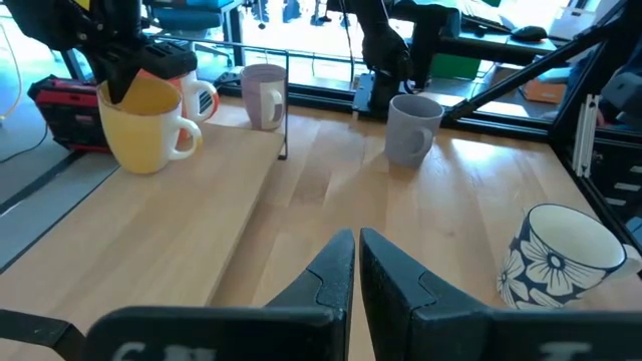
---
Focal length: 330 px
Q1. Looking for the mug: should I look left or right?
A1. left

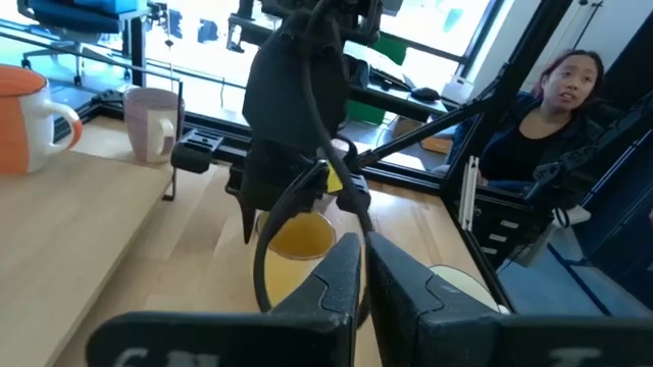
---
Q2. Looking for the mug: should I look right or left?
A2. left

